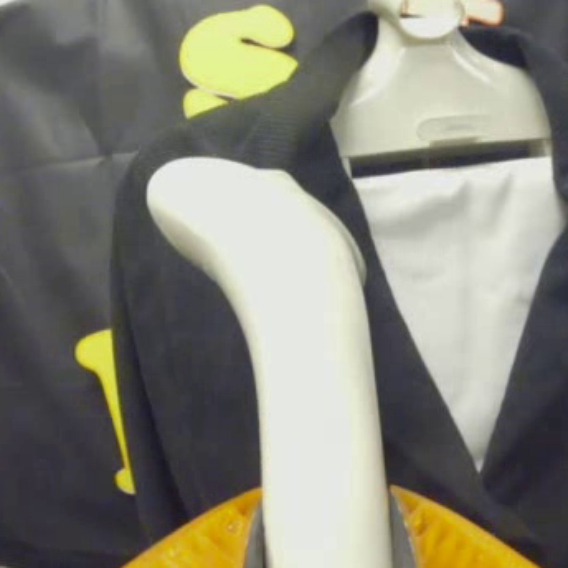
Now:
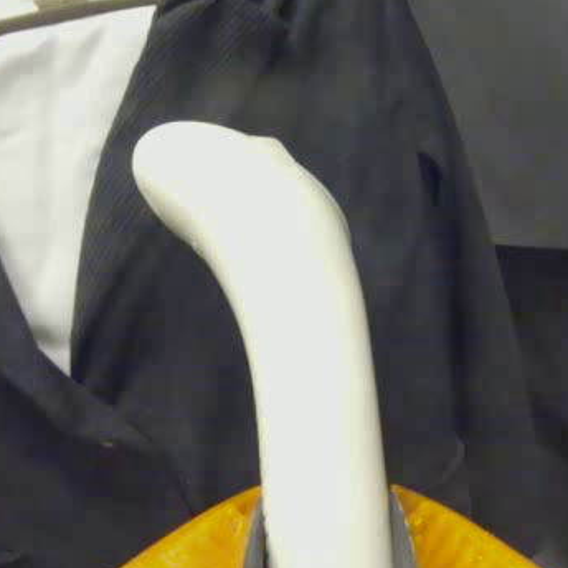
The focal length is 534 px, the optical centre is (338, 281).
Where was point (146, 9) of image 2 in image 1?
[541, 160]
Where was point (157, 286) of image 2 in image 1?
out of view
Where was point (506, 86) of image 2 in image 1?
out of view
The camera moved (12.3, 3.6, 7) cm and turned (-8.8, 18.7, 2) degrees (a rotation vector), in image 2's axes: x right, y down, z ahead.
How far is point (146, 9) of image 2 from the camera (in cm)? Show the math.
In image 1: (541, 160)
Lens distortion: too large to triangulate
Depth by eye ≈ 23.6 cm
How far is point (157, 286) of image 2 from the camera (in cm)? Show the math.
In image 1: out of view, so can't triangulate
Depth by eye ≈ 24.1 cm
